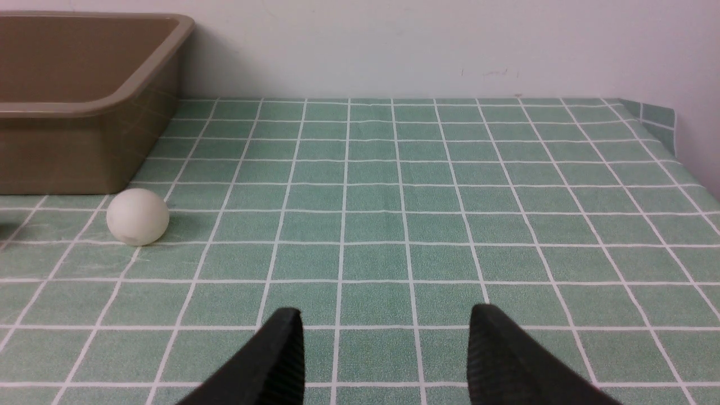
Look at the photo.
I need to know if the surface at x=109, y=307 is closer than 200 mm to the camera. nope
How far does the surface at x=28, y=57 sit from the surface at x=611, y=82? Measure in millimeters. I get 620 mm.
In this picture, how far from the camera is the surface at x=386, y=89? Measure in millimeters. 577 mm or so.
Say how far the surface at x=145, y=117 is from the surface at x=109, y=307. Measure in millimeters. Roughly 187 mm in a straight line.
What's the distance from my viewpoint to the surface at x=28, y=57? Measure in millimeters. Somewhere near 514 mm.
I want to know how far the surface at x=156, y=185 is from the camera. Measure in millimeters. That's 434 mm.
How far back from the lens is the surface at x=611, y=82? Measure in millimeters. It's roughly 580 mm from the lens.
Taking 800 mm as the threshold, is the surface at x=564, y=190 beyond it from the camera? nope
